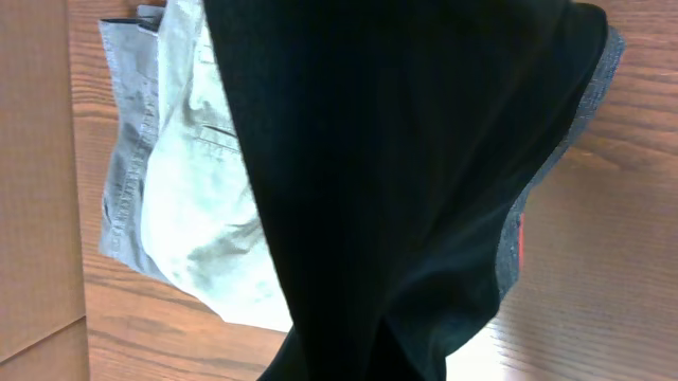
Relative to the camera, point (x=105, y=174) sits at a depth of 37 centimeters.
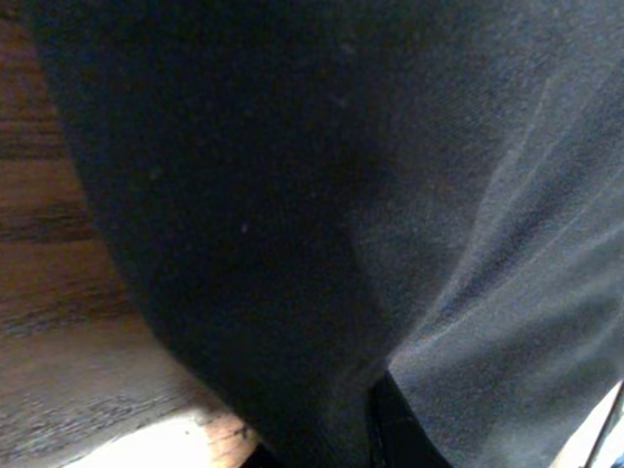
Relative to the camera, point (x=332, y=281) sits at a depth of 8 centimeters.
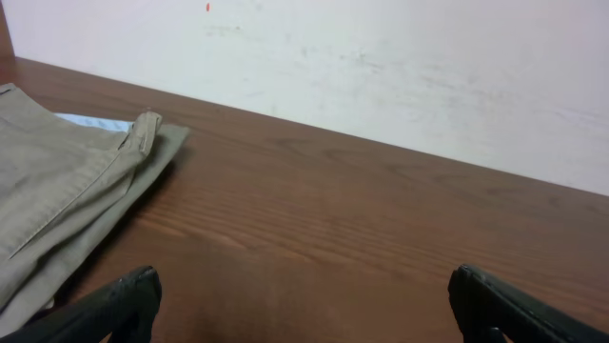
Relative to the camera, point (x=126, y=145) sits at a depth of 30 centimeters.
